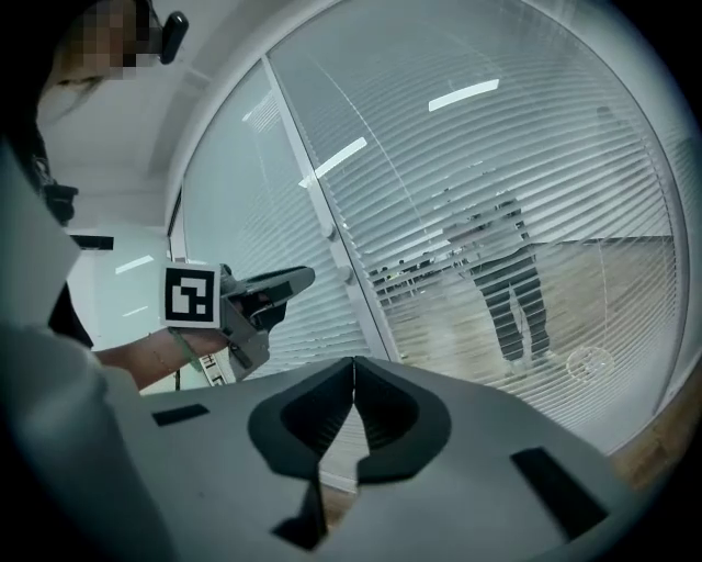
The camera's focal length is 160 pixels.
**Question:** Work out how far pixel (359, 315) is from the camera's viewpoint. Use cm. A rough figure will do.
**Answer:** I'd estimate 37cm.

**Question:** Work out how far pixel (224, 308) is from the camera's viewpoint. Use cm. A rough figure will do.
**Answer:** I'd estimate 15cm.

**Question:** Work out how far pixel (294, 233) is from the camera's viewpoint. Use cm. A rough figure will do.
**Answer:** I'd estimate 45cm.

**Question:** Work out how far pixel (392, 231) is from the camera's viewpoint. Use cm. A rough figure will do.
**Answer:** I'd estimate 33cm.

